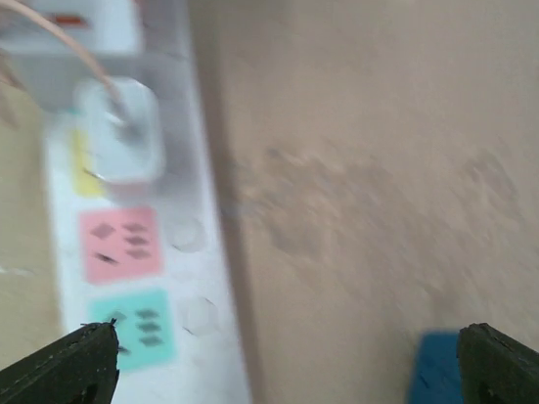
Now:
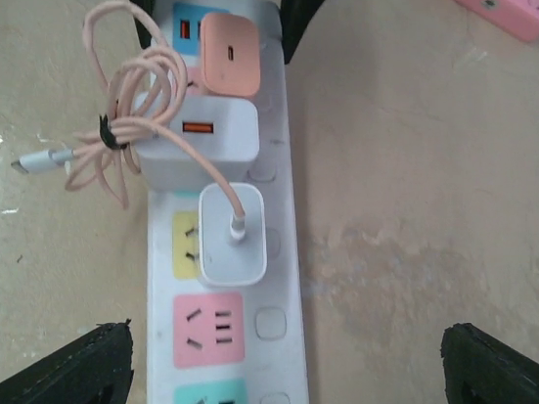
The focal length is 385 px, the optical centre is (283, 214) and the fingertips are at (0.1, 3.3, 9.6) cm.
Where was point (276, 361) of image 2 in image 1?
[197, 271]
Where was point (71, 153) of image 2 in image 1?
out of view
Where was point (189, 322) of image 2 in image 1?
[97, 237]
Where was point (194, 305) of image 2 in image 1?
[100, 220]
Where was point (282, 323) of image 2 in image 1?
[198, 232]
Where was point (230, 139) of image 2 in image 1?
[106, 30]
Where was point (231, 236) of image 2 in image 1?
[112, 123]
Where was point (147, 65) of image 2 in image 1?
out of view
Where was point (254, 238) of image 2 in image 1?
[144, 132]
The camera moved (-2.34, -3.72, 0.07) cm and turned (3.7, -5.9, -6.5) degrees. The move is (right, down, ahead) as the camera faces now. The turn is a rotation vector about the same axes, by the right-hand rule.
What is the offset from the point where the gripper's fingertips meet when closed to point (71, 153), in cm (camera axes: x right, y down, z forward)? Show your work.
Same point in image 1: out of view, so can't triangulate
Estimated depth ≈ 14.9 cm
Right of the camera = (x - centre x) · depth / focal length = (71 - 283) · 14.9 / 385 = -8.2 cm
Down from the camera = (y - centre y) · depth / focal length = (153 - 214) · 14.9 / 385 = -2.4 cm
Offset = (right, down, depth) - fingertips = (-8.2, -2.4, 14.9) - (0.1, 3.3, 9.6) = (-8.3, -5.7, 5.3) cm
Between the fingers? no
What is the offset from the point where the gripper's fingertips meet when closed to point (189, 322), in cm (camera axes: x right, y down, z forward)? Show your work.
Same point in image 1: (97, 237)
Lens distortion: small
With the camera's turn undone = (97, 237) rotated by (-3.7, 5.9, 6.5) degrees = (140, 242)
Parallax in y = 242 - 322 = -80 px
Pixels from centre = 242 - 214 = 28 px
Depth = (focal length · move down - pixels from centre · move ahead) / parallax = (385 · (-3.72) - 28 · 0.07) / (-80) = (-1432.2 - 1.96) / (-80) = -1434.16 / (-80) = 17.9 cm
Right of the camera = (x - centre x) · depth / focal length = (189 - 283) · 17.9 / 385 = -4.4 cm
Down from the camera = (y - centre y) · depth / focal length = (322 - 214) · 17.9 / 385 = 5.0 cm
Offset = (right, down, depth) - fingertips = (-4.4, 5.0, 17.9) - (0.1, 3.3, 9.6) = (-4.5, 1.7, 8.3) cm
Between the fingers? no
